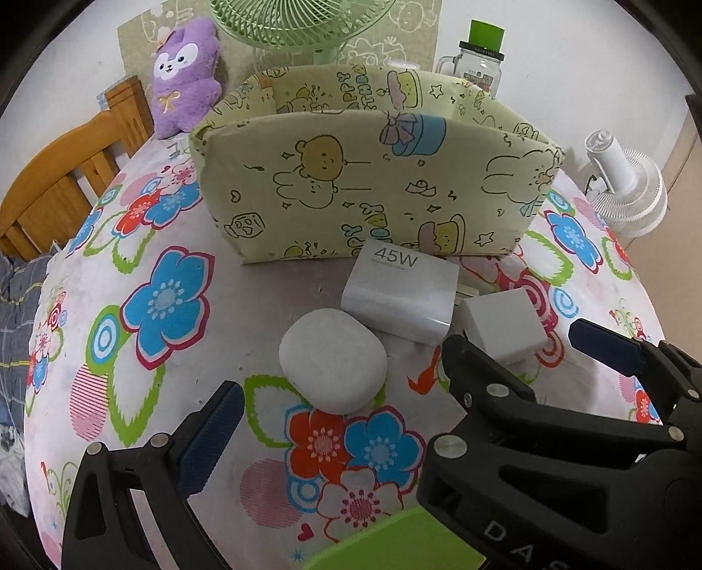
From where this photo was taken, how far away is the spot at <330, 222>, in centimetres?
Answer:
13.8 centimetres
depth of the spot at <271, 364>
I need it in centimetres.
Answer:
13.7 centimetres
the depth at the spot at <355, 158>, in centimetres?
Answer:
10.2 centimetres
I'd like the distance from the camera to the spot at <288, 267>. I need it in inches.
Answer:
6.6 inches
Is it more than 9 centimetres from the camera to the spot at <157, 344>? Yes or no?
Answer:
yes
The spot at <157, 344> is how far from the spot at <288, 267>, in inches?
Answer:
4.0 inches
